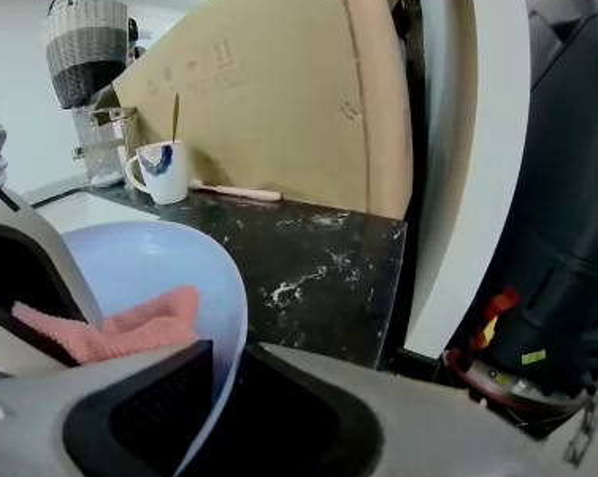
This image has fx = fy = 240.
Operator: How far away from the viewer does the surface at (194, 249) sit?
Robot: 17.9 centimetres
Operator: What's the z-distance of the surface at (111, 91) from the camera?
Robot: 39.2 centimetres
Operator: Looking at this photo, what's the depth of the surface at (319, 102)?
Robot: 24.4 centimetres
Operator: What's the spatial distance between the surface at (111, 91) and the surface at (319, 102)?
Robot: 51.8 centimetres
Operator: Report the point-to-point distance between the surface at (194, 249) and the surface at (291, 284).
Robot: 8.3 centimetres
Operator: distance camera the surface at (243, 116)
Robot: 28.9 centimetres
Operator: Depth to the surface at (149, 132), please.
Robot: 38.5 centimetres
